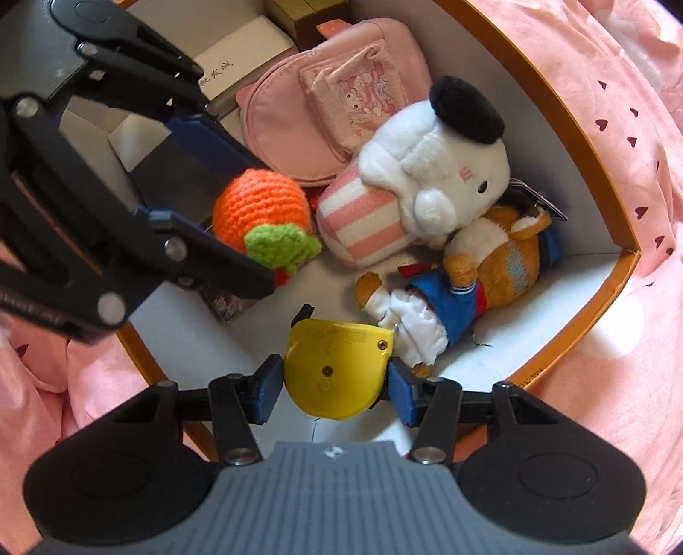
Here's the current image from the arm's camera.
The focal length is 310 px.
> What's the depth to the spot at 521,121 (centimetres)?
13 cm, roughly.
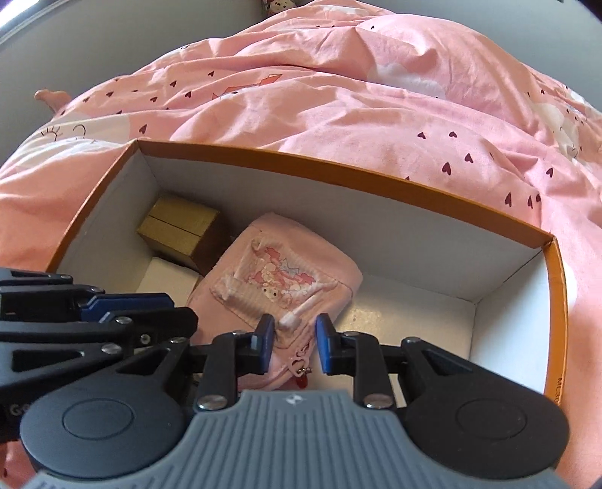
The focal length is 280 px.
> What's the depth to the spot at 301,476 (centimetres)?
4 cm, roughly.
